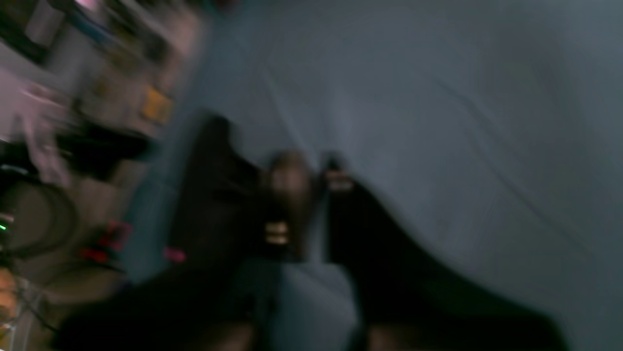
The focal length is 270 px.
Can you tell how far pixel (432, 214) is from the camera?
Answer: 208 millimetres
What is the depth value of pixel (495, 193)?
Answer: 188 millimetres
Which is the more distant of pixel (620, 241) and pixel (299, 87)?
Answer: pixel (299, 87)
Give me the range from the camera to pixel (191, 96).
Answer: 542 millimetres
